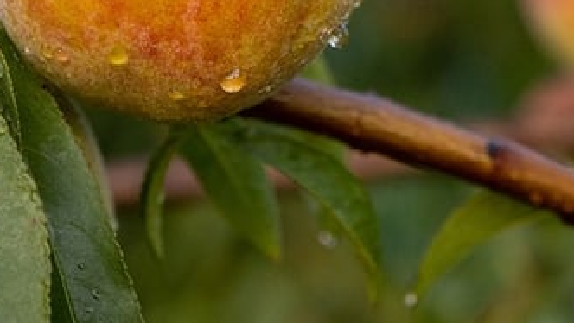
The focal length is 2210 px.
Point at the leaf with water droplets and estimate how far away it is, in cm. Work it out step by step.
Position in the image: (320, 183)
Edge pixels: (244, 120), (381, 278)
Size in pixels = sqrt((381 - 244)**2 + (278 - 120)**2) = 209 px
True size ~ 4.0 cm
Distance from the camera = focal length * true size / size in pixels = 2210 * 4.0 / 209 = 42.3 cm
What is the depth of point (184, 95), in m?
0.36
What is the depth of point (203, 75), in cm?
35.9
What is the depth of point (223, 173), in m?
0.42
